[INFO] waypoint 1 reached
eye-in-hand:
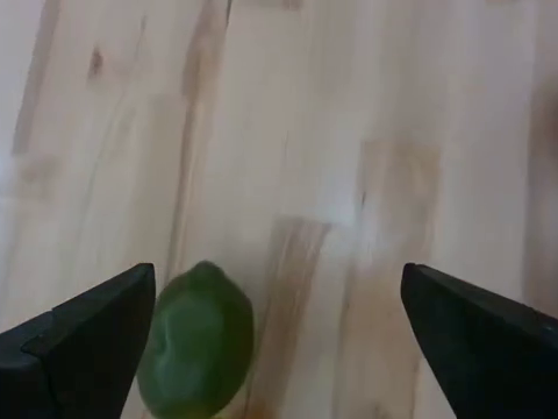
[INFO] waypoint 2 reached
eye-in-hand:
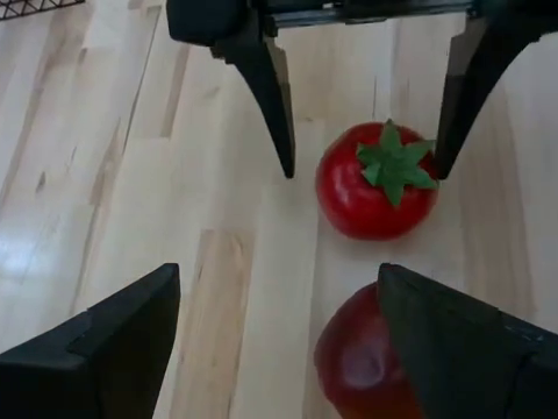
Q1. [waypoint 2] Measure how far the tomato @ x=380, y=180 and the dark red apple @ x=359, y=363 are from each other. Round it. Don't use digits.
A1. Nine centimetres.

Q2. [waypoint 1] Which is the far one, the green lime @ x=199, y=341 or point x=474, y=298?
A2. The green lime @ x=199, y=341.

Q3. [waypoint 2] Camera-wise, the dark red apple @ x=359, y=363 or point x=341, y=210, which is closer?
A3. The dark red apple @ x=359, y=363.

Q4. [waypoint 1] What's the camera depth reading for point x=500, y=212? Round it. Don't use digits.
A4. Twenty-one centimetres.

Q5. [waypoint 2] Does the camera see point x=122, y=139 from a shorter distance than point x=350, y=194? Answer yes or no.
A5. No.

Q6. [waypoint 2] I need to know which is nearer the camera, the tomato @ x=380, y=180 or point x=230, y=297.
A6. The tomato @ x=380, y=180.

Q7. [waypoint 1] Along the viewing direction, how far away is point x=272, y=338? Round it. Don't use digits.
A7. Twenty centimetres.

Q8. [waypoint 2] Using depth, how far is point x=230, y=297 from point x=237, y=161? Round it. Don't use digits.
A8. Eleven centimetres.

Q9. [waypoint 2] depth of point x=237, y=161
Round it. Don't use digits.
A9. Thirty centimetres.

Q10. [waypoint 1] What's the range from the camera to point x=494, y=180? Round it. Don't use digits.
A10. Twenty-one centimetres.

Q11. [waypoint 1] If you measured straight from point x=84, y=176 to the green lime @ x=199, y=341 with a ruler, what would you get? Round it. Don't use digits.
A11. Thirteen centimetres.

